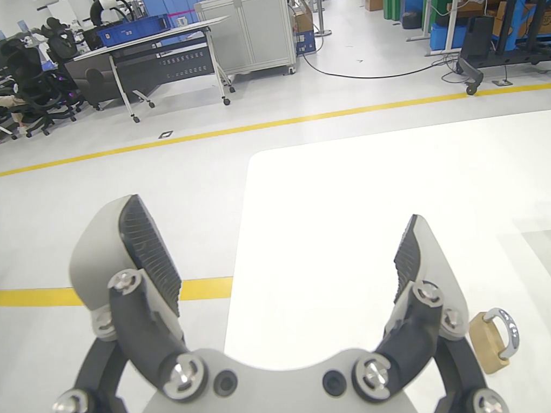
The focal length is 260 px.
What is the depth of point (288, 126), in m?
2.232
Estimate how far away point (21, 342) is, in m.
1.198
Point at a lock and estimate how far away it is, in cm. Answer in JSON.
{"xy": [491, 344], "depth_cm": 21.0}
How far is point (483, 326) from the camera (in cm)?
22.1
